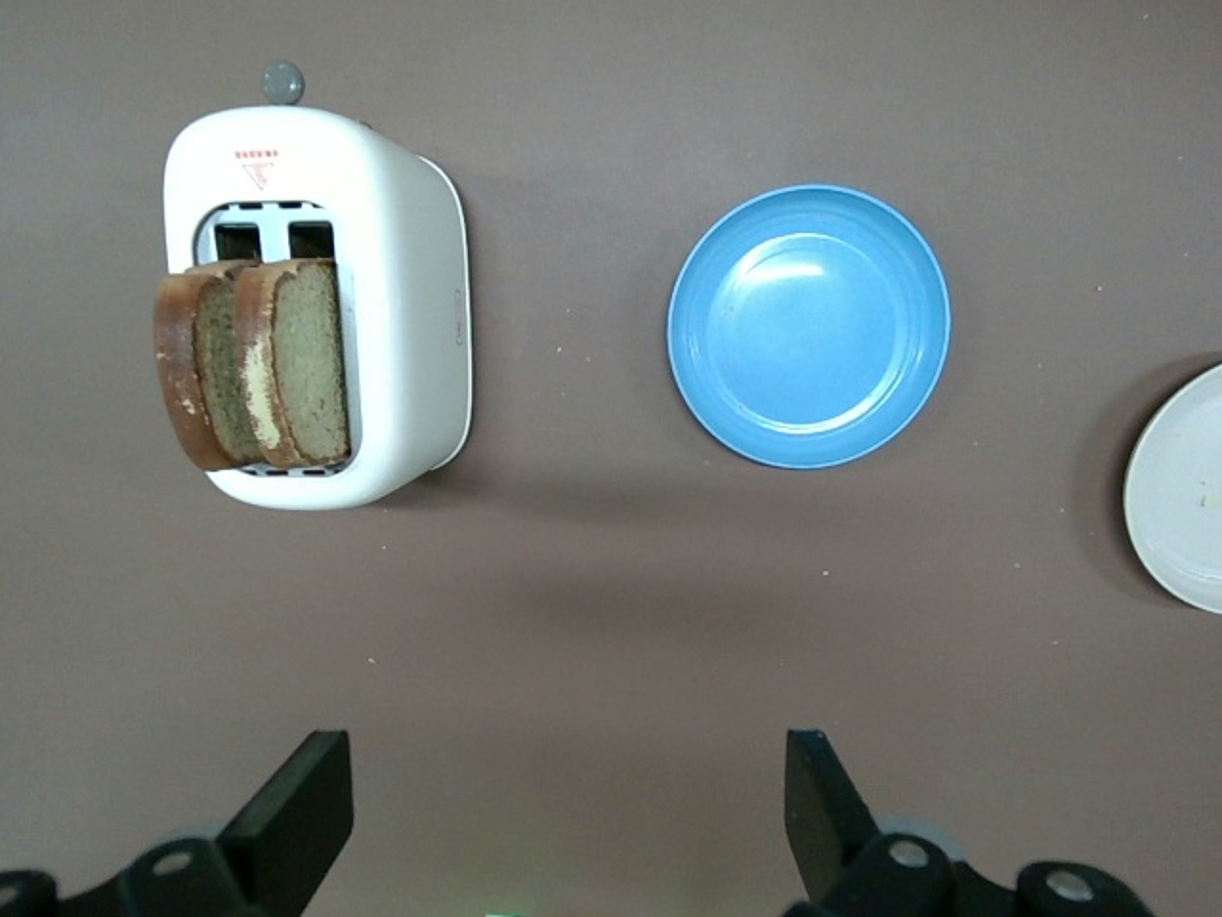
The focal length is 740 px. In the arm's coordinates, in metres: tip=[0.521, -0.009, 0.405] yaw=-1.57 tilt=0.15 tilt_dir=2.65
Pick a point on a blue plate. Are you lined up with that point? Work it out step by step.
Blue plate: pixel (808, 325)
Where the gripper would land: (642, 427)
Error right in the picture ≈ 0.122 m
Error up in the picture ≈ 0.075 m
Picture right, in the arm's axes = (cos(yaw), sin(yaw)) = (cos(-1.57), sin(-1.57)) = (0.001, -1.000)
Picture up, in the arm's axes = (-sin(yaw), cos(yaw)) = (1.000, 0.001)
Move = error right * picture right + error up * picture up = 0.122 * (0.001, -1.000) + 0.075 * (1.000, 0.001) = (0.075, -0.122) m
New position = tip + move = (0.521, -0.009) + (0.075, -0.122) = (0.596, -0.131) m
Distance to move = sqrt(0.075^2 + (-0.122)^2) = 0.143 m
Lined up (within 0.02 m)? 0.143 >= 0.02, so no
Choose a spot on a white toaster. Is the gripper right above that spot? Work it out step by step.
White toaster: pixel (413, 306)
Where the gripper would land: (642, 427)
Error right in the picture ≈ -0.127 m
Error up in the picture ≈ 0.094 m
Picture right, in the arm's axes = (cos(yaw), sin(yaw)) = (cos(-1.57), sin(-1.57)) = (0.001, -1.000)
Picture up, in the arm's axes = (-sin(yaw), cos(yaw)) = (1.000, 0.001)
Move = error right * picture right + error up * picture up = -0.127 * (0.001, -1.000) + 0.094 * (1.000, 0.001) = (0.094, 0.127) m
New position = tip + move = (0.521, -0.009) + (0.094, 0.127) = (0.615, 0.118) m
Distance to move = sqrt(0.094^2 + 0.127^2) = 0.158 m
Lined up (within 0.02 m)? 0.158 >= 0.02, so no
